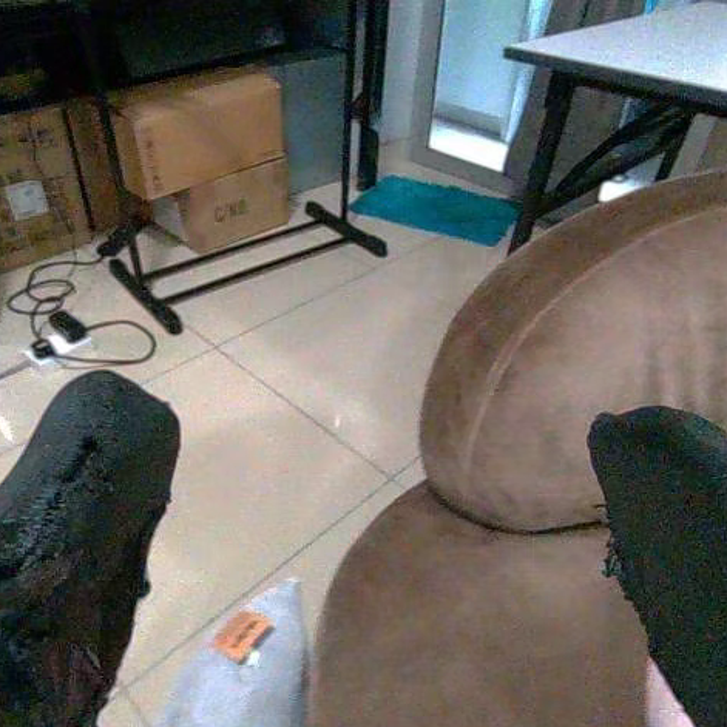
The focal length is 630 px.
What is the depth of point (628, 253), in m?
0.514
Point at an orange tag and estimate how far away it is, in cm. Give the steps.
Pixel: (247, 628)
Endpoints: (224, 655), (259, 614)
Span in pixels = sqrt((259 - 224)^2 + (655 - 614)^2) = 54 px
Real span: about 4.4 cm
Depth = focal length * real span / span in pixels = 630 * 4.4 / 54 = 51.3 cm
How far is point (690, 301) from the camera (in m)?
0.505
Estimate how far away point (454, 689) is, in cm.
48.2
